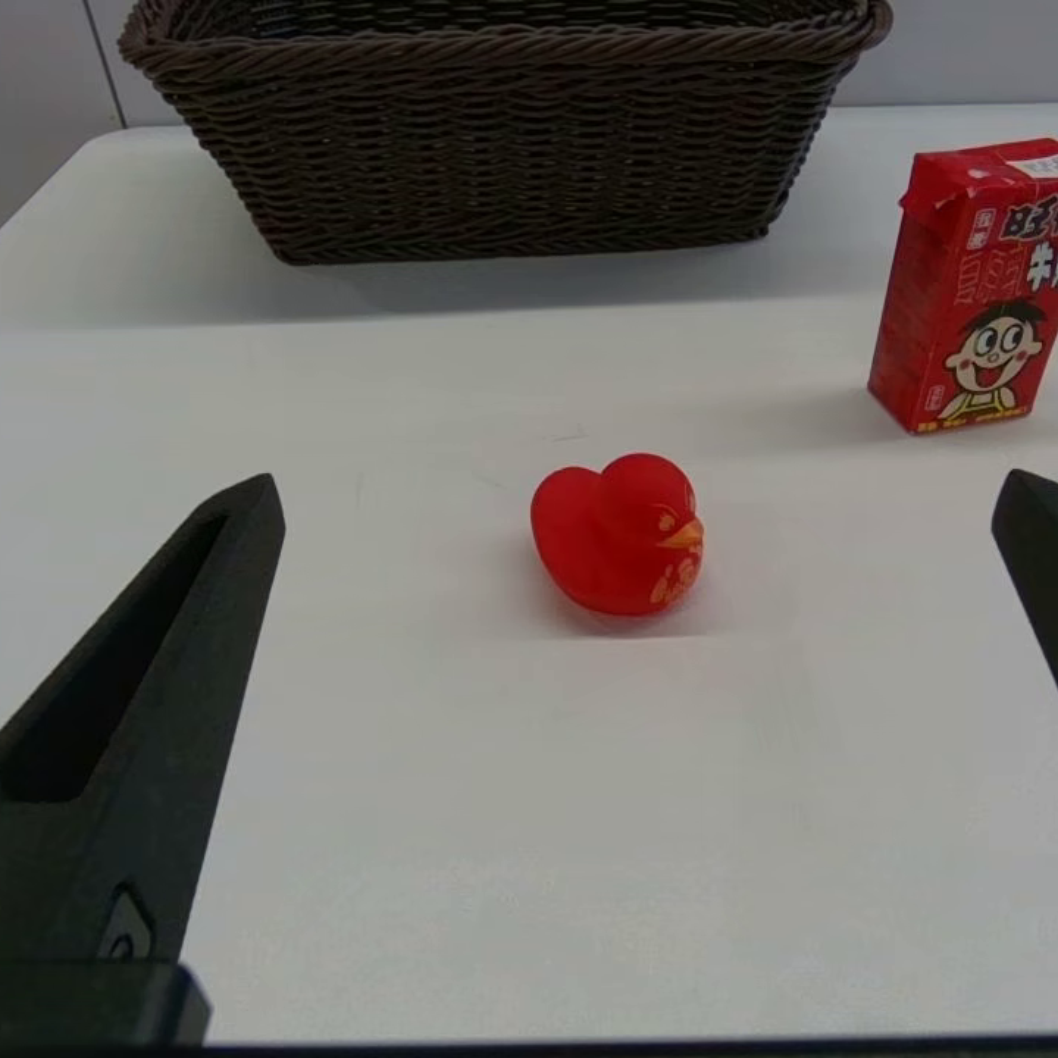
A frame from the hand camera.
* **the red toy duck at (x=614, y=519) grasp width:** 44 mm
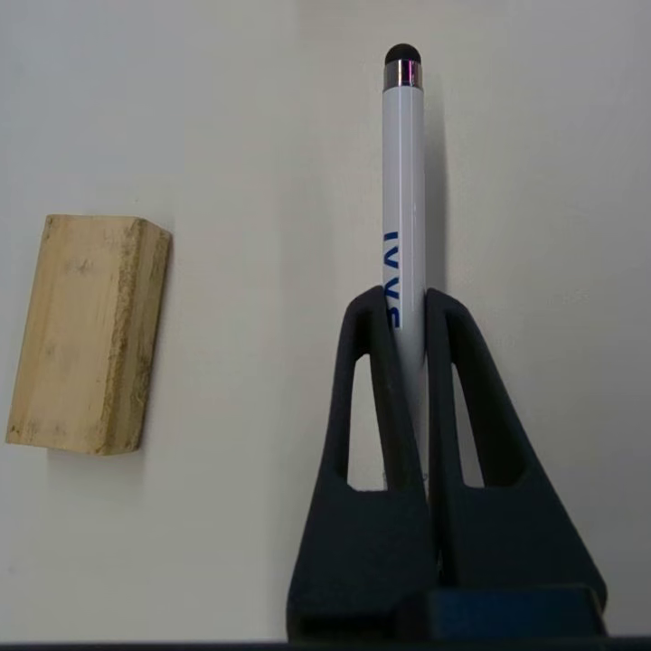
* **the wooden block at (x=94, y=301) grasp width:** 31 mm
